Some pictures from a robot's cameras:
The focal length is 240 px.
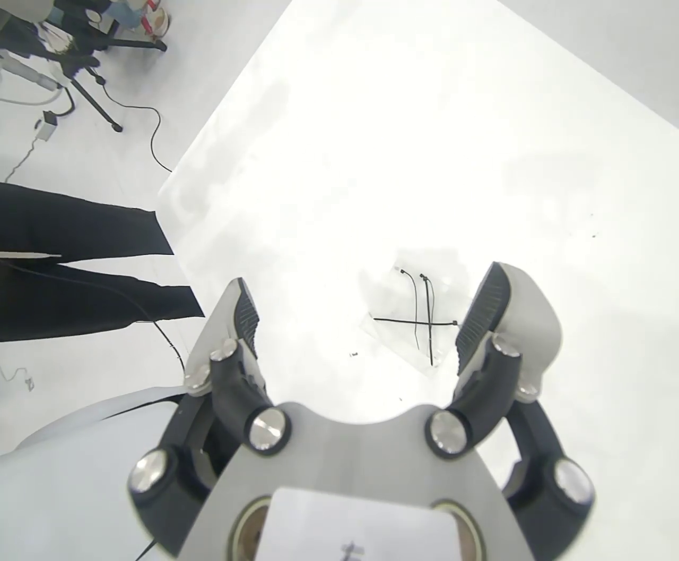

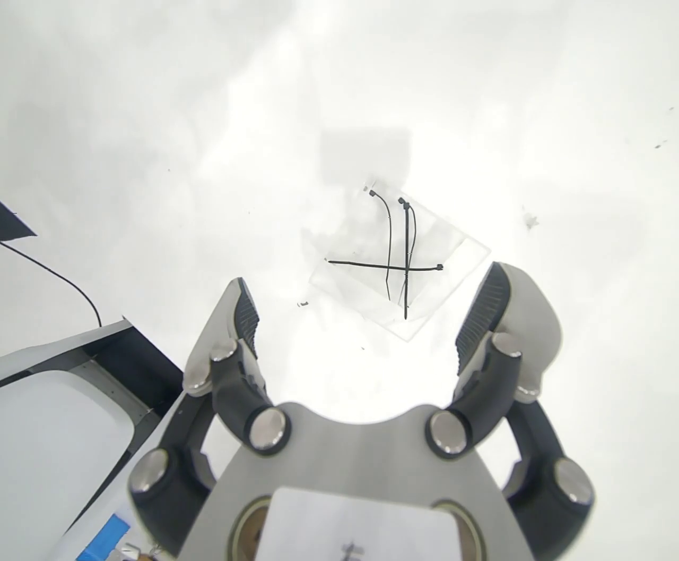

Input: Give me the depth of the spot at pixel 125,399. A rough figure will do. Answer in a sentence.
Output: The camera depth at the spot at pixel 125,399 is 52 centimeters.
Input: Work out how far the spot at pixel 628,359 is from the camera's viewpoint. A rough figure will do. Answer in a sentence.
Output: The spot at pixel 628,359 has a depth from the camera of 20 centimeters.
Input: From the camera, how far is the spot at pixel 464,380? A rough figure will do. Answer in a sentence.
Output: Seen from the camera, the spot at pixel 464,380 lies at a depth of 7 centimeters.
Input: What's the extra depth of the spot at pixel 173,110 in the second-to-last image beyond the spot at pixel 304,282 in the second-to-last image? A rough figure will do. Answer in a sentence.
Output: Relative to the spot at pixel 304,282 in the second-to-last image, the spot at pixel 173,110 in the second-to-last image is further back by 111 centimeters.
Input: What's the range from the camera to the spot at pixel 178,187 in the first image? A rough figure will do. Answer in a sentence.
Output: The z-distance from the camera to the spot at pixel 178,187 in the first image is 45 centimeters.
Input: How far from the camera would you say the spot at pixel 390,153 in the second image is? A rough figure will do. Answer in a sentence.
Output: As far as I can tell, the spot at pixel 390,153 in the second image is 18 centimeters from the camera.
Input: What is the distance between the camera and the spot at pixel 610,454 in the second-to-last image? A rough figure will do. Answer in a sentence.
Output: The image puts the spot at pixel 610,454 in the second-to-last image at a depth of 21 centimeters.
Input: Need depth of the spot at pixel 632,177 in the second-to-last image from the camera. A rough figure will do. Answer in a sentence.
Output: Measured from the camera, the spot at pixel 632,177 in the second-to-last image is 22 centimeters away.
